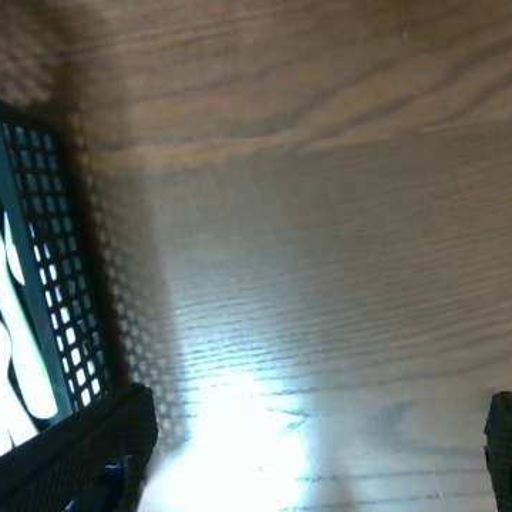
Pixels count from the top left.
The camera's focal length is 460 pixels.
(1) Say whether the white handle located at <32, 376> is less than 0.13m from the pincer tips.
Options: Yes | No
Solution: No
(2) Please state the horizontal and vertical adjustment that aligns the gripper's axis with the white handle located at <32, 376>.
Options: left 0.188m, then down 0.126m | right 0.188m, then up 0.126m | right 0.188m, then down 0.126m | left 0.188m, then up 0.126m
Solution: left 0.188m, then down 0.126m
